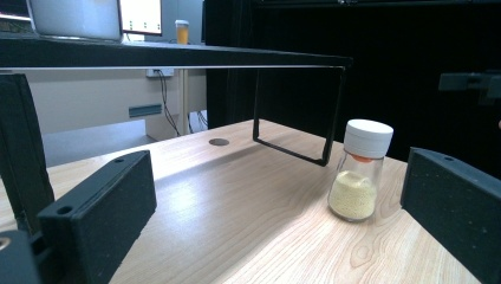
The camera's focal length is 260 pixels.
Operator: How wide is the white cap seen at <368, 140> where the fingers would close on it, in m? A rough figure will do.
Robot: roughly 0.07 meters
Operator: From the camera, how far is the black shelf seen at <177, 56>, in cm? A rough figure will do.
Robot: roughly 23 centimeters
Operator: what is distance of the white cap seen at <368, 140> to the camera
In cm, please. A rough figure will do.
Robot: roughly 40 centimeters
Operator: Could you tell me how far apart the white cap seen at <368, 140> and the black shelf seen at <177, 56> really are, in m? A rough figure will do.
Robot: roughly 0.31 meters
